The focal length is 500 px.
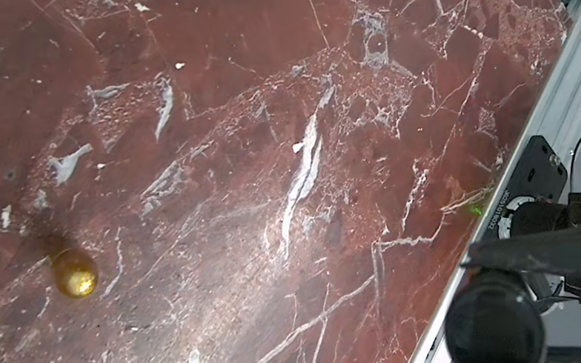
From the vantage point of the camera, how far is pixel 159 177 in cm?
33.9

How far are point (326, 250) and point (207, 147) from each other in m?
0.12

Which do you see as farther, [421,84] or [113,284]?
[421,84]

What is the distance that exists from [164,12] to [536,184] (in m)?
0.40

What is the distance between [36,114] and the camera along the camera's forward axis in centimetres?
30.6

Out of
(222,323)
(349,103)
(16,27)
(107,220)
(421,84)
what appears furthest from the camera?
(421,84)

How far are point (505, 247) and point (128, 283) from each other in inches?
10.59

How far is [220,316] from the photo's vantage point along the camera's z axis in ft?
1.19

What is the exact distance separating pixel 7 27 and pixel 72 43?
0.103ft

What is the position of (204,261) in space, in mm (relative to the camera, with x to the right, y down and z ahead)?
(-54, 47, 355)

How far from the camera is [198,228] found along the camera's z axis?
1.157 feet

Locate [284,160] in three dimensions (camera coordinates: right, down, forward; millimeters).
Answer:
(-2, -16, 378)

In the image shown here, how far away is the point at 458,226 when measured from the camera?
1.524 ft

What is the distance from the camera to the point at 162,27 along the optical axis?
33.3cm

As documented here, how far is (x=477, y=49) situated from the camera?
18.41 inches

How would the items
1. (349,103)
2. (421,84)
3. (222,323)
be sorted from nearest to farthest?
(222,323) → (349,103) → (421,84)

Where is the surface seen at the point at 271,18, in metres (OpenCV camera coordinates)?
(-0.012, -0.115, 0.366)

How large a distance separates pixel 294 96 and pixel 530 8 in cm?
31.5

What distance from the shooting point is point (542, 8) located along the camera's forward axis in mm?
515

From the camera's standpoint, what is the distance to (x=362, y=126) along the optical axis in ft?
1.34

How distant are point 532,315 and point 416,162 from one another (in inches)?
13.81

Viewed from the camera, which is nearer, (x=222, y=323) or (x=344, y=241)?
(x=222, y=323)

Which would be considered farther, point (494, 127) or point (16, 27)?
point (494, 127)
